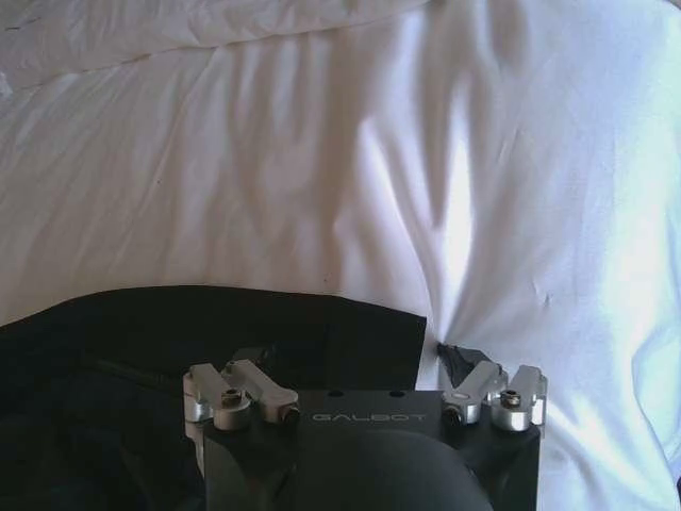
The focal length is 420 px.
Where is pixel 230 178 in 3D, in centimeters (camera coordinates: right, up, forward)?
(-8.2, 6.3, 32.4)

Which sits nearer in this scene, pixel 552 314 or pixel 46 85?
pixel 552 314

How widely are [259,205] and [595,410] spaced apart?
0.757 ft

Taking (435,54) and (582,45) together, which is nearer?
(582,45)

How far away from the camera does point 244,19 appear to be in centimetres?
36.3

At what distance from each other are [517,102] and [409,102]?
0.214 feet

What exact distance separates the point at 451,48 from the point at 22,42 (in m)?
1.108

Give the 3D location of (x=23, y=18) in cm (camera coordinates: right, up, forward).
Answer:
(-84.1, 65.0, 111.9)

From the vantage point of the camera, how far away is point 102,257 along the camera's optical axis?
1.266ft

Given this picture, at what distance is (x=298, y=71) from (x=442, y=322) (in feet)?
0.715

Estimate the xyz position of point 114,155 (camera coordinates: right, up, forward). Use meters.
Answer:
(-0.242, 0.113, 0.452)

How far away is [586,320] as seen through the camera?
19.9 cm

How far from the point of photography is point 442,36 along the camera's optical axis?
0.865 feet

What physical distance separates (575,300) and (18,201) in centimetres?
72.5

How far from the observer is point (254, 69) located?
0.356 metres

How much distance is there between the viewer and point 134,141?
17.20 inches

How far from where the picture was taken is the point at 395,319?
0.745 ft

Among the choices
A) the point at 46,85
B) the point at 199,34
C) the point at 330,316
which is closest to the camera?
the point at 330,316

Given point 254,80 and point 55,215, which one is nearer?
point 254,80

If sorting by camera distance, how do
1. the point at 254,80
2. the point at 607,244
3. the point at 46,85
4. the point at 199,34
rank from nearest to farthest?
the point at 607,244 → the point at 254,80 → the point at 199,34 → the point at 46,85

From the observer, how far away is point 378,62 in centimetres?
28.1

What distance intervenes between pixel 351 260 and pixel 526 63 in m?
0.148

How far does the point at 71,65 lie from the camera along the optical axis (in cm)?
72.3
